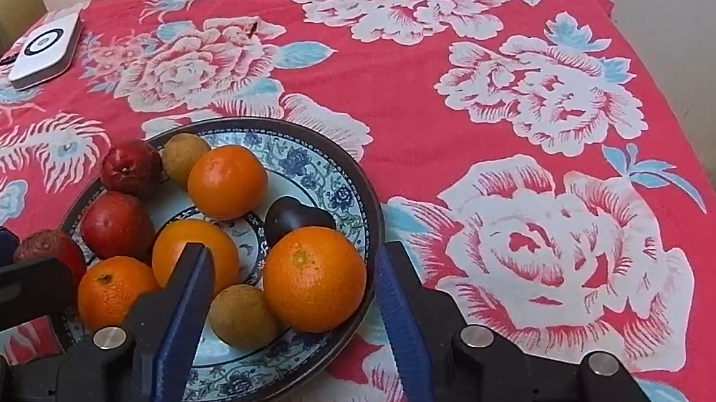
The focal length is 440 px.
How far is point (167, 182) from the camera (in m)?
0.210
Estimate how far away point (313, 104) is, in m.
0.247
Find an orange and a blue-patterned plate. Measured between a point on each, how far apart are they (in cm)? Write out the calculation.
Orange: at (313, 274), depth: about 13.0 cm
Blue-patterned plate: at (230, 380), depth: about 13.5 cm
Gap in the image plane: about 5.1 cm
Depth gap = 13.5 - 13.0 = 0.5 cm
Distance = sqrt(gap in the image plane^2 + depth gap^2) = sqrt(5.1^2 + 0.5^2) = 5.1 cm
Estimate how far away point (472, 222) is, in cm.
17.6
